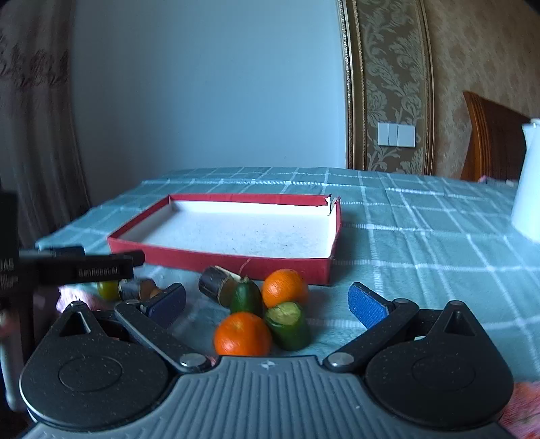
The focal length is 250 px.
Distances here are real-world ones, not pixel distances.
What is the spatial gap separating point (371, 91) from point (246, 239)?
0.802m

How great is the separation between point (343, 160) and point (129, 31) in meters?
1.125

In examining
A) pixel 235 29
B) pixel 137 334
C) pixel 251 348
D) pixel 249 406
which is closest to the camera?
pixel 249 406

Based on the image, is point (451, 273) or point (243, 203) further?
point (243, 203)

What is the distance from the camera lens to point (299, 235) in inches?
14.57

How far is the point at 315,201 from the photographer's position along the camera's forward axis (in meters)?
0.423

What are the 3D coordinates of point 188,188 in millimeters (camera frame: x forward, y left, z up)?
(642, 209, 100)

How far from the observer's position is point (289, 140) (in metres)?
0.957

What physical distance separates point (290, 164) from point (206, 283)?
0.831m

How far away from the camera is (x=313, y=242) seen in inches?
13.73

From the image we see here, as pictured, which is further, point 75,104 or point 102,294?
point 75,104

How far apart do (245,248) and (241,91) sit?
774mm

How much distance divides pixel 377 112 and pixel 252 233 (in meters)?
0.772

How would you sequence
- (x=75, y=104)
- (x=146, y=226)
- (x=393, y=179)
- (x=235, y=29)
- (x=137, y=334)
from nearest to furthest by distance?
(x=137, y=334) < (x=146, y=226) < (x=393, y=179) < (x=235, y=29) < (x=75, y=104)

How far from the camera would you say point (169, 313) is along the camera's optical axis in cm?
10.5

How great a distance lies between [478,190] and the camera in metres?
0.536

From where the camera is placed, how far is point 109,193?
1.056 meters

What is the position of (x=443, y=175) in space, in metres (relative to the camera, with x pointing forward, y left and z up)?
(0.973, -0.837, 0.240)

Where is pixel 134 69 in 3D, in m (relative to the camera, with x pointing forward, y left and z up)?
(0.830, 0.578, 0.682)

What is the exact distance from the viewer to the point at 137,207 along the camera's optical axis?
0.537 m

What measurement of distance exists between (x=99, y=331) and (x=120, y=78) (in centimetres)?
120.0

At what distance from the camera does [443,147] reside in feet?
3.006

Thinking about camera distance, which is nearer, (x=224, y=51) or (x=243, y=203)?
(x=243, y=203)
